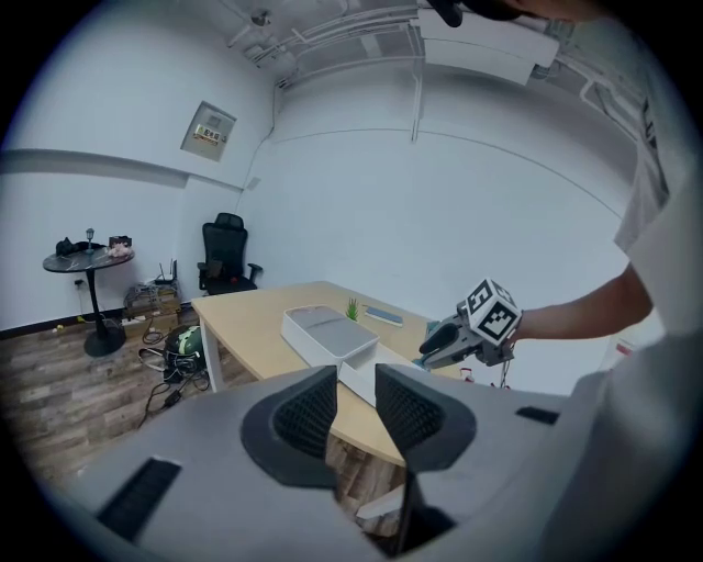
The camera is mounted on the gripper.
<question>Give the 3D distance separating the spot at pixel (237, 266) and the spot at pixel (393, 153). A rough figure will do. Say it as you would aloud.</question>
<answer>One hundred ninety-nine centimetres.</answer>
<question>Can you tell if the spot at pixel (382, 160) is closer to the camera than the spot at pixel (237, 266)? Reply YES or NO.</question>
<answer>YES.</answer>
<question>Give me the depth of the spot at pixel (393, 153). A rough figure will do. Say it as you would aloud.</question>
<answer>One hundred nine centimetres.</answer>
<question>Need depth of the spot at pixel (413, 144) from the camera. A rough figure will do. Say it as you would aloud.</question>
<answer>One hundred three centimetres.</answer>
